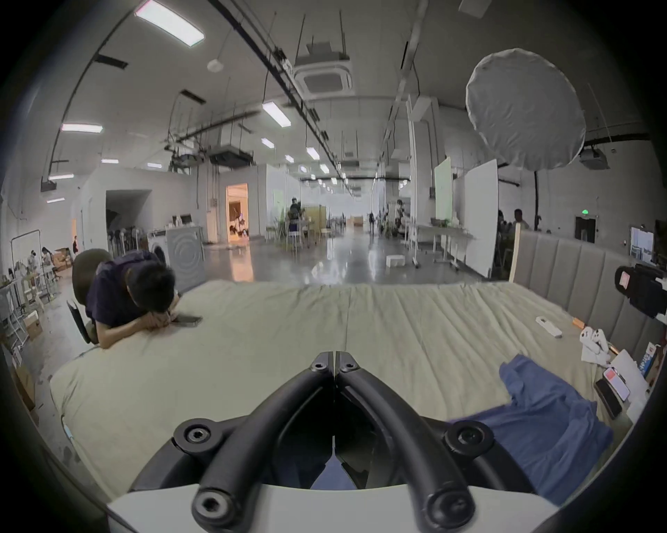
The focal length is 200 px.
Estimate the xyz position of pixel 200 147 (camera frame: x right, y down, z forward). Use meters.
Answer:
(-4.719, -4.239, 5.136)

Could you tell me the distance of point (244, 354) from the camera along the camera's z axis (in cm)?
47.6

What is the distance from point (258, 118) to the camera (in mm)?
5073

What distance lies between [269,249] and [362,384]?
5.500m

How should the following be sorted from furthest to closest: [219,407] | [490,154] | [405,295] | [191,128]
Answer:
[490,154] → [191,128] → [405,295] → [219,407]

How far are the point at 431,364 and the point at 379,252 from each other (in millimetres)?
4345

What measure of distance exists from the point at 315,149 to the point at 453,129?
512.6 cm

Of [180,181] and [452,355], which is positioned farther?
[180,181]

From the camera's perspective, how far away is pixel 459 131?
4.846m

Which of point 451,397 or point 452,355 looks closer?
point 451,397

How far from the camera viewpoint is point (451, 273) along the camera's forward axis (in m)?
2.836

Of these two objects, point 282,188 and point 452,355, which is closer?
point 452,355

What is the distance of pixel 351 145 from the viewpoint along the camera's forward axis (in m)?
7.018

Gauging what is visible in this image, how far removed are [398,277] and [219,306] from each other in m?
2.461

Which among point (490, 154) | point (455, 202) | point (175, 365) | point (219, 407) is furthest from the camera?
point (490, 154)

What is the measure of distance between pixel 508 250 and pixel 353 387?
14.306 ft

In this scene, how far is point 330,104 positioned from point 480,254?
6287 millimetres

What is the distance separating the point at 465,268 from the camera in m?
3.112

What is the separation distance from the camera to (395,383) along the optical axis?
0.378 m

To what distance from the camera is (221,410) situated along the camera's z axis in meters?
0.287

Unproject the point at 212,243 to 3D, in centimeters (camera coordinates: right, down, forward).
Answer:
(-450.0, -89.8, 641.7)

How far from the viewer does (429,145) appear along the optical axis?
4.909 meters

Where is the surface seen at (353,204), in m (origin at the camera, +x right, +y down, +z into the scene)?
(0.741, -2.349, 7.179)
